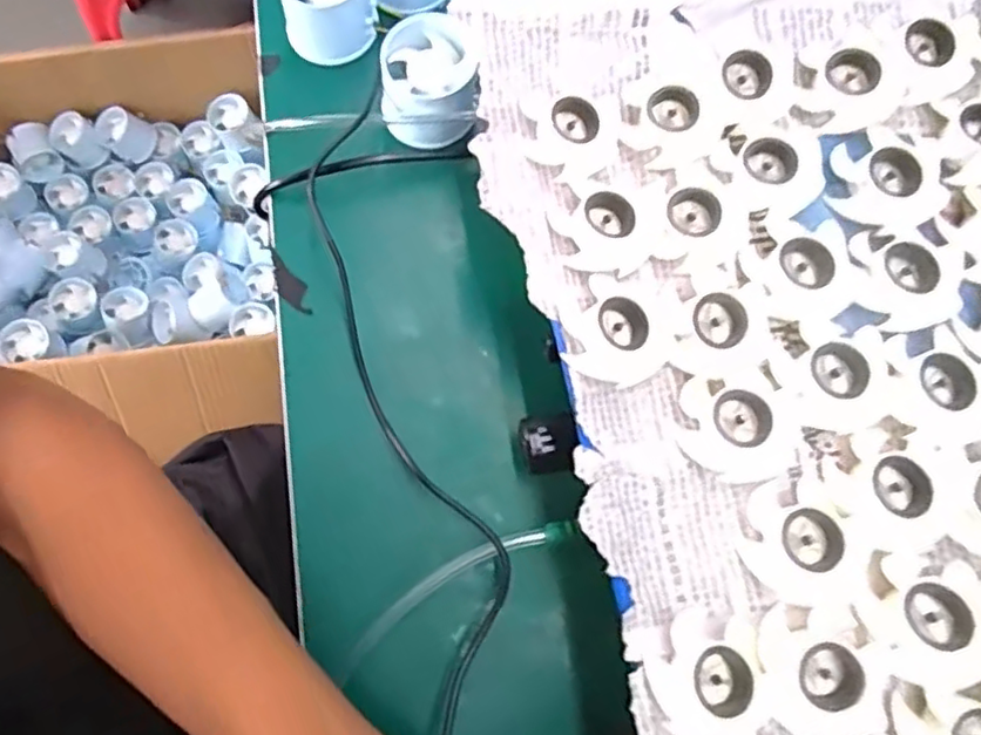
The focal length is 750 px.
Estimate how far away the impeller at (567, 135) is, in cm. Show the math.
Endpoints: (526, 148), (619, 148)
Actual span ≈ 4.1 cm
Span in pixels = 619 − 526 = 93 px
Distance from the camera = focal length × actual span ÷ span in pixels = 750 × 4.1 ÷ 93 = 33.1 cm
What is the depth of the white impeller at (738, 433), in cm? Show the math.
Endpoints: (675, 434), (801, 434)
Actual span ≈ 4.9 cm
Span in pixels = 801 − 675 = 126 px
Distance from the camera = focal length × actual span ÷ span in pixels = 750 × 4.9 ÷ 126 = 29.2 cm
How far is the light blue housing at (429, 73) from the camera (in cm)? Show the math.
Endpoints: (431, 11), (431, 151)
Actual span ≈ 7.7 cm
Span in pixels = 151 − 11 = 140 px
Distance from the camera = focal length × actual span ÷ span in pixels = 750 × 7.7 ÷ 140 = 41.2 cm
